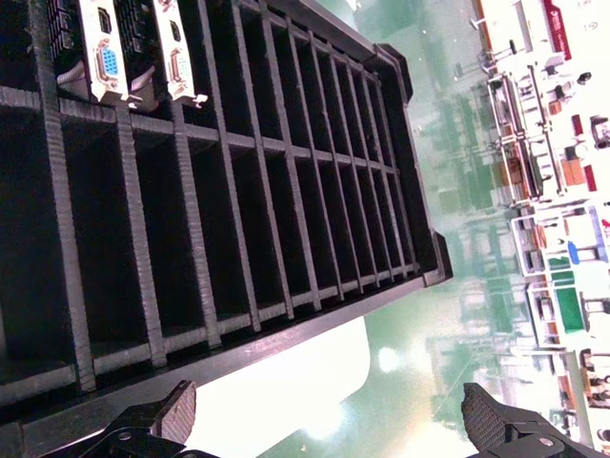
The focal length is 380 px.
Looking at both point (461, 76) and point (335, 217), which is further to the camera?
point (461, 76)

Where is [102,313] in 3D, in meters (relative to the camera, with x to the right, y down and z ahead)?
(-0.128, 0.051, 0.233)

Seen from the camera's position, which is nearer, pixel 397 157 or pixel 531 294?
pixel 397 157

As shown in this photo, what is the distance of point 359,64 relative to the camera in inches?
20.04

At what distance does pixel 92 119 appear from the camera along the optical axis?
0.212m

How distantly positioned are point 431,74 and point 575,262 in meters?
3.291

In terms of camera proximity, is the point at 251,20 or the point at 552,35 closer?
the point at 251,20

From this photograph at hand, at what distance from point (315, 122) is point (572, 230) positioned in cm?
589.8

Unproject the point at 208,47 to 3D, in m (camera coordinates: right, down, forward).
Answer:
(-0.079, -0.147, 0.295)

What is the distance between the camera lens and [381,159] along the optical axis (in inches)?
19.89

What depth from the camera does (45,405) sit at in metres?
0.175

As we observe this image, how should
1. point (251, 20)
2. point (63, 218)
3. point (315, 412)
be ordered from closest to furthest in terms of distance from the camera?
point (63, 218)
point (251, 20)
point (315, 412)

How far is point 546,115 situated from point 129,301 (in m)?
6.182

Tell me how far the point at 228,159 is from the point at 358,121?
9.51 inches

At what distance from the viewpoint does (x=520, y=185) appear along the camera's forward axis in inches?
208.32

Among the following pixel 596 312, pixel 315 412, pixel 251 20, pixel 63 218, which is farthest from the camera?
pixel 596 312

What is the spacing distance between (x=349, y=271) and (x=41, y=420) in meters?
0.288

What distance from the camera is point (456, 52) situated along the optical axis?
4.857m

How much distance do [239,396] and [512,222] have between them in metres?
5.862

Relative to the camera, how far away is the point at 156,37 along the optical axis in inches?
9.05

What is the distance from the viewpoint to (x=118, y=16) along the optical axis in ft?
0.763

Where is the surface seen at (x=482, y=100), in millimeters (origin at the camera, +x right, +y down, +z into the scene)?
(2600, -1934, 5486)

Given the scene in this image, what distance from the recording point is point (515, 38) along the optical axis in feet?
17.818
